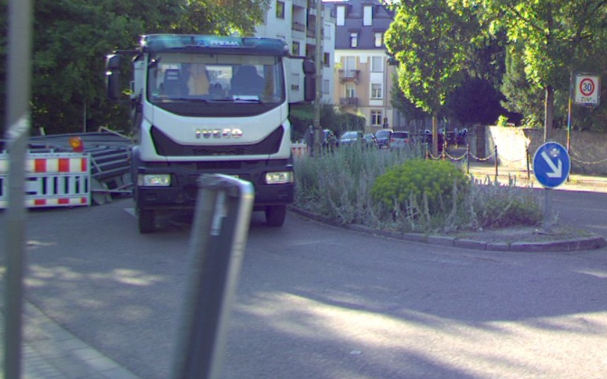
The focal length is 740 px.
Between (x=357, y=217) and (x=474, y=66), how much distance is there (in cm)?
3261

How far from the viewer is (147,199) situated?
34.9 ft

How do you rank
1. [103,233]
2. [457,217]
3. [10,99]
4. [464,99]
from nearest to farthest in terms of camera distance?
[457,217], [103,233], [10,99], [464,99]

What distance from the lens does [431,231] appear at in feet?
33.3

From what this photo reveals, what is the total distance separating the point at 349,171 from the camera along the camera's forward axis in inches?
532

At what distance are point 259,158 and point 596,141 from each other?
17.2 m

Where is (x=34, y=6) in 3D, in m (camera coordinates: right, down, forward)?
(-7.37, -4.96, 21.80)

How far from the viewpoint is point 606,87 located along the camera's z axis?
77.2 ft

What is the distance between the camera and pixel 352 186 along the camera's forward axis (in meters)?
12.6

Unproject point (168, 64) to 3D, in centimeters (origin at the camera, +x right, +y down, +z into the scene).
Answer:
(-213, -195, 1231)

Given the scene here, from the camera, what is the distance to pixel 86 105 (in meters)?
28.4

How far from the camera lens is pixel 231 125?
421 inches

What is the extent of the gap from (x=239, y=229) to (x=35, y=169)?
536cm

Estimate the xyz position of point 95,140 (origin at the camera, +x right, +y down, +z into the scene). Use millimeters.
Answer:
(-5010, -1219, 19316)

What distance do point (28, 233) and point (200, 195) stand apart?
2732mm

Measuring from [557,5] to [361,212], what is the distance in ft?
45.3

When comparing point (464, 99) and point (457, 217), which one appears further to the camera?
point (464, 99)

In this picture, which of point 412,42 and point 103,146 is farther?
point 412,42

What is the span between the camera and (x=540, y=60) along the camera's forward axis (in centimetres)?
2160

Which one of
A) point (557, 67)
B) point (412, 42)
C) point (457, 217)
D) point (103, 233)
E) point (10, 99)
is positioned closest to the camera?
point (457, 217)

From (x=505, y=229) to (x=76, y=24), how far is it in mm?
14762

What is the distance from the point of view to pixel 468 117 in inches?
1760
